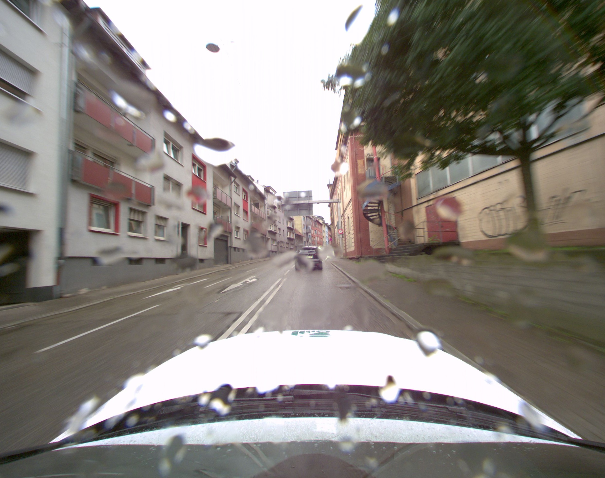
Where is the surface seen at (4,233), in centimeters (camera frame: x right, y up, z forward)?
(-1035, 18, 843)

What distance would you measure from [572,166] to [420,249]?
6.22 meters

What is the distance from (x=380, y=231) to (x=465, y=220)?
733cm

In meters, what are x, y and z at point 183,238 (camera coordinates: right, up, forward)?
(-8.79, 0.04, 17.69)

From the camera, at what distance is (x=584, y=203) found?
779cm

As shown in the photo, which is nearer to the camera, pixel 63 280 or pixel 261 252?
pixel 63 280

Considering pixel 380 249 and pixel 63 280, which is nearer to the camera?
pixel 63 280

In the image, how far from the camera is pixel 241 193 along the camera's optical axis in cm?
3130

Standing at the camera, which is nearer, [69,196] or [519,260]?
[519,260]

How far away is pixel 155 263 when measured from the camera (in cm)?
1412

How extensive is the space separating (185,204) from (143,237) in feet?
15.7

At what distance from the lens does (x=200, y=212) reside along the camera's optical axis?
65.3ft

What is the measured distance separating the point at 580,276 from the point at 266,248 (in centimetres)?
4140

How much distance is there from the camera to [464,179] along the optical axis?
12.6 meters

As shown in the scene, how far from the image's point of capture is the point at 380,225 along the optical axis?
59.8 ft

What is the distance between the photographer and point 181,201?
17034 mm

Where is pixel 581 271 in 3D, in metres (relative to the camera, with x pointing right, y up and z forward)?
(3.71, -0.43, 3.05)

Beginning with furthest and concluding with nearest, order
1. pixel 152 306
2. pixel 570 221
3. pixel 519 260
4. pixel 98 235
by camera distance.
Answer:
pixel 98 235
pixel 570 221
pixel 152 306
pixel 519 260

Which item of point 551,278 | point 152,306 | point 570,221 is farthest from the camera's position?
point 570,221

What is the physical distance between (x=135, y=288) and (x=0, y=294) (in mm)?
3757

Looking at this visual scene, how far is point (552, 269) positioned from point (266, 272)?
44.3 feet

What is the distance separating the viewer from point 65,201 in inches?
349

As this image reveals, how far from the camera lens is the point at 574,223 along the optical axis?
8.10 meters
